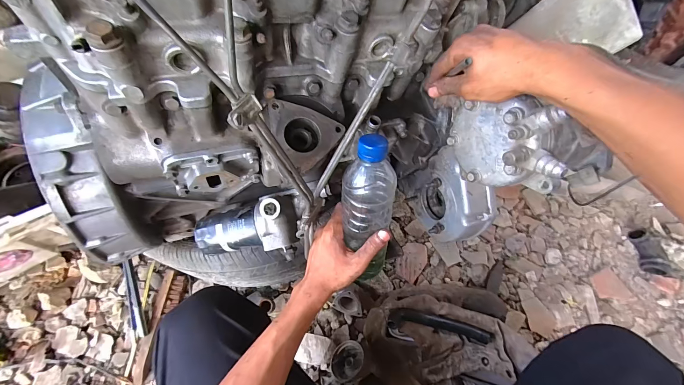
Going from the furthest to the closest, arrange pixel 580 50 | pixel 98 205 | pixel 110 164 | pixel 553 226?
pixel 553 226, pixel 98 205, pixel 110 164, pixel 580 50

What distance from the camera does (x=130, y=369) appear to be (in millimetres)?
619

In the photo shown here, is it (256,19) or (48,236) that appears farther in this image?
(48,236)

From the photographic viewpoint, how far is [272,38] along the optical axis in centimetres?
33.4

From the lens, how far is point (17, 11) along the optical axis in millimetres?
246

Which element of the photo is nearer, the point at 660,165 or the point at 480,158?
the point at 660,165

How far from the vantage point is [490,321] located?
60.7 centimetres

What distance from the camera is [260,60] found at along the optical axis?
338 millimetres

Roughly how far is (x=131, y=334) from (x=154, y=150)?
1.715ft

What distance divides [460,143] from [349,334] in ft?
1.66

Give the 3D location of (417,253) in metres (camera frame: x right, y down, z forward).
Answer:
(0.200, 0.161, 0.767)

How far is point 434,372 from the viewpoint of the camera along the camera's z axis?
578 mm

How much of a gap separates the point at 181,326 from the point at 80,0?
1.224ft

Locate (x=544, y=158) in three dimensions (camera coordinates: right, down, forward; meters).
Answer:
(0.201, -0.034, 0.289)

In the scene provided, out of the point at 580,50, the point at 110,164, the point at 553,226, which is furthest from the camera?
the point at 553,226

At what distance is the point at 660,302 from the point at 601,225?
0.21 m

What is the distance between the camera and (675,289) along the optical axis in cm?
72.6

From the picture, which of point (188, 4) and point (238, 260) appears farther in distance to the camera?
point (238, 260)

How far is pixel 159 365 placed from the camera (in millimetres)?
377

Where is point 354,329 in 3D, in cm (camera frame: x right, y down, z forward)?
(2.9, 31.9, 67.6)

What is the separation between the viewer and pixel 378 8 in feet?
1.10

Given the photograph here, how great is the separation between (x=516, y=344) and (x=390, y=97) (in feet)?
1.81

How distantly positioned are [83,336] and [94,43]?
71.6cm
